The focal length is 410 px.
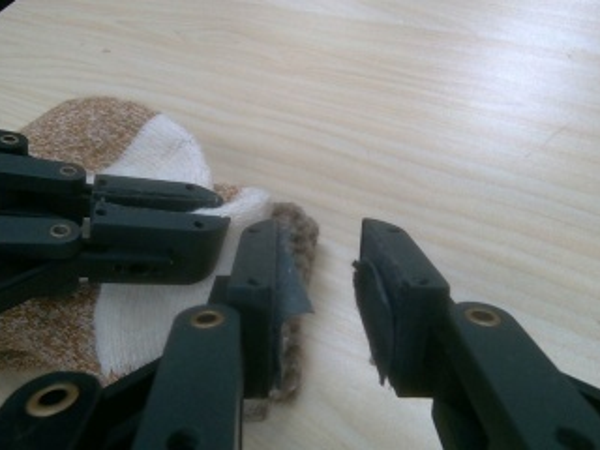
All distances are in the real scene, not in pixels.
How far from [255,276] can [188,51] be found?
0.272 meters

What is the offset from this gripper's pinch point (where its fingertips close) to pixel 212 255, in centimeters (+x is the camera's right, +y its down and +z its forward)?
(-3.1, 0.3, 1.3)

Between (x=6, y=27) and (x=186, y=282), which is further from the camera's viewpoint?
(x=6, y=27)

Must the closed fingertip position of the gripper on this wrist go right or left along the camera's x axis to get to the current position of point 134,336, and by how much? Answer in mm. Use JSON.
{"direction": "left", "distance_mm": 63}

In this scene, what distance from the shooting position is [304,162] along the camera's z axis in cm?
22.4

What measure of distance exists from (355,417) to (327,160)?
127 mm

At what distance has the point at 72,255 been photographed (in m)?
0.116

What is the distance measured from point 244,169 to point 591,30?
207 millimetres

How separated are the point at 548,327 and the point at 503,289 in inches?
0.80

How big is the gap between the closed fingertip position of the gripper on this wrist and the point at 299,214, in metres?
0.065

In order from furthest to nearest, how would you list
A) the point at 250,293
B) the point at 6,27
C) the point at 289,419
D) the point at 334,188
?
the point at 6,27, the point at 334,188, the point at 289,419, the point at 250,293

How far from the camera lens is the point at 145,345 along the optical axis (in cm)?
13.7

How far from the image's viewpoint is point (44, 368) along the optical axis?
0.593 feet

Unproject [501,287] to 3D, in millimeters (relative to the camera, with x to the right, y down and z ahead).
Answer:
(83, 26, 171)

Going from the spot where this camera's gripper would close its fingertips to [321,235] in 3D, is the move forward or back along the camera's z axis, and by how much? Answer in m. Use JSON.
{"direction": "forward", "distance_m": 0.086}

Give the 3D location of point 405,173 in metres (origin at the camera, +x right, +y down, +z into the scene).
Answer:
(0.053, -0.026, 0.207)

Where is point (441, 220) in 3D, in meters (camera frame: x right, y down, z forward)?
(0.065, -0.002, 0.191)

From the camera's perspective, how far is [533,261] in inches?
6.82

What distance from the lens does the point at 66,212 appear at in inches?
5.35

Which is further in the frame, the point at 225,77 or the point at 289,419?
the point at 225,77

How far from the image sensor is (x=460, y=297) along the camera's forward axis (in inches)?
6.76

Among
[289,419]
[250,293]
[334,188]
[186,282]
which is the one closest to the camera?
[250,293]

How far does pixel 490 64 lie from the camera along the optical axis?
0.233 metres

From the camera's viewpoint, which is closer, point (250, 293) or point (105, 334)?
point (250, 293)

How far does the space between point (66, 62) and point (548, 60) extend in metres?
0.343

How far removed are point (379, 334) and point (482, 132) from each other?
0.534 feet

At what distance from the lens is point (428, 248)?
185 millimetres
